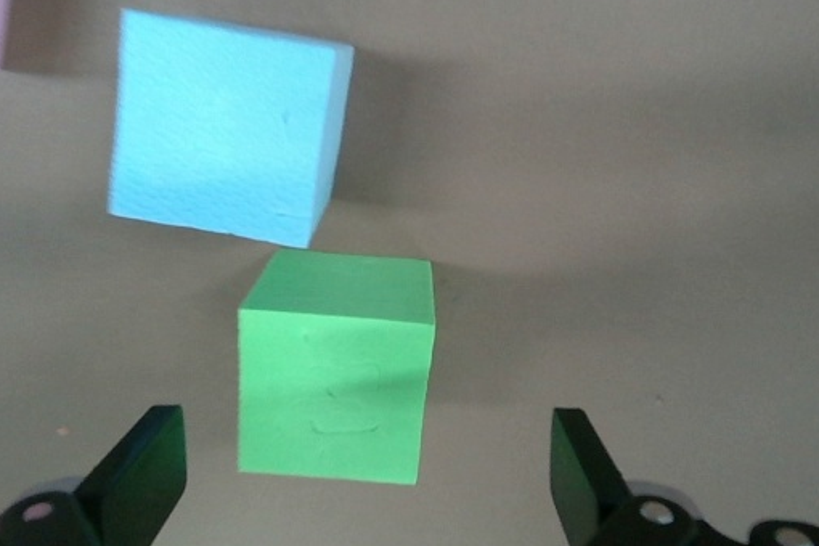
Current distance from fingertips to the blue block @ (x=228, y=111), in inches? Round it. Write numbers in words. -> four inches
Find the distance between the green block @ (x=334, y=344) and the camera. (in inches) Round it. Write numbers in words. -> eight inches
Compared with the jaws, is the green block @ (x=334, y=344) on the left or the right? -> left
